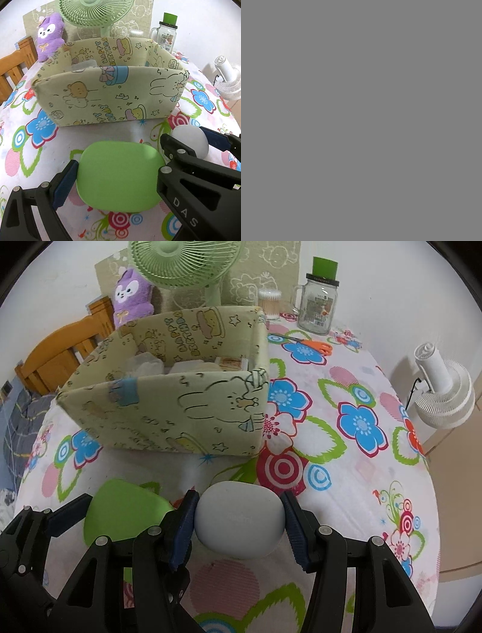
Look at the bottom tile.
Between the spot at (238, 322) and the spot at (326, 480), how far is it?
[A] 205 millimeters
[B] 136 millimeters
[A]
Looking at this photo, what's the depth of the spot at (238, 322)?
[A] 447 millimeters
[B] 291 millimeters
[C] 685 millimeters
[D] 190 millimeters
[D]
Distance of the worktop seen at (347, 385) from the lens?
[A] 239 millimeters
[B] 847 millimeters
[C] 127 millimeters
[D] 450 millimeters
[A]
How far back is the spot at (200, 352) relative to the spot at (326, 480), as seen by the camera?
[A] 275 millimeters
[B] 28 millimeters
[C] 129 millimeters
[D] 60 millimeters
[D]
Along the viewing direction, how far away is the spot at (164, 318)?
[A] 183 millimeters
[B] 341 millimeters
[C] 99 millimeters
[A]
